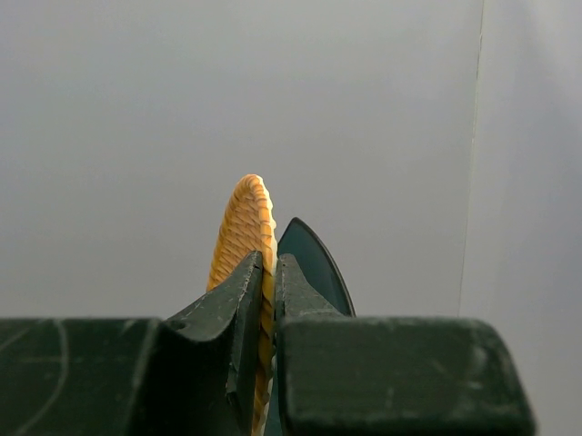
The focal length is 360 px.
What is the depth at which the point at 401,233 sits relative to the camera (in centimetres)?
55.9

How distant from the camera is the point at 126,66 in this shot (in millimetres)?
403

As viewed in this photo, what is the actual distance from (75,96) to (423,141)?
1.564ft

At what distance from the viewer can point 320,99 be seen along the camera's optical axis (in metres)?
0.490

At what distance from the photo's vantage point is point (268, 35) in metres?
0.457

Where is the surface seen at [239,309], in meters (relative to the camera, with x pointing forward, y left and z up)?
(0.087, 0.011, -0.021)

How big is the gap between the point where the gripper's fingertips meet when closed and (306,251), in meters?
0.110

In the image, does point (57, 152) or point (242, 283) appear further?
point (57, 152)

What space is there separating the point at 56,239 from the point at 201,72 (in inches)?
10.06

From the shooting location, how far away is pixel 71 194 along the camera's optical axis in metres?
0.395

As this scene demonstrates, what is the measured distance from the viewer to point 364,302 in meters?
0.546

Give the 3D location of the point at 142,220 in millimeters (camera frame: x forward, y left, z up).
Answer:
(424, 169, 1)

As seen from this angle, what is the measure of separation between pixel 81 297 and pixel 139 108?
0.227 meters

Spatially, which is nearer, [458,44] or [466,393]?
[466,393]

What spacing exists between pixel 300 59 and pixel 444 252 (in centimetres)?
38.1

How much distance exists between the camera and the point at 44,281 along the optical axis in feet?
1.277

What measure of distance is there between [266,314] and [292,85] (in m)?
0.411

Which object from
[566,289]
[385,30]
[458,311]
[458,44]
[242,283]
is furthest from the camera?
[458,311]

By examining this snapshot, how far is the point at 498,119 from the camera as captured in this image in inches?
21.37

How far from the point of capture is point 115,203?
411mm

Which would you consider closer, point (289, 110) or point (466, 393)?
point (466, 393)

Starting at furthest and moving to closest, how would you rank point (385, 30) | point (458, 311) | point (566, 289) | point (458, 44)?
point (458, 311) → point (458, 44) → point (385, 30) → point (566, 289)

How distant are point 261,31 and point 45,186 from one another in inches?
12.45

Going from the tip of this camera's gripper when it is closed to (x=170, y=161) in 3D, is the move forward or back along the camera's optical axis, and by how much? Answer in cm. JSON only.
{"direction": "forward", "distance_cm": 28.0}

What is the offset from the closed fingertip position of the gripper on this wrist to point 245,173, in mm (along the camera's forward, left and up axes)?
(314, 45, 79)

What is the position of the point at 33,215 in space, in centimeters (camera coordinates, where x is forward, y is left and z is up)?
(38.3, 27.2, 0.6)

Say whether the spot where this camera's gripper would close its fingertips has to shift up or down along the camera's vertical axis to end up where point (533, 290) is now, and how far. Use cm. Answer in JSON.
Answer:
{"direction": "down", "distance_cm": 8.1}
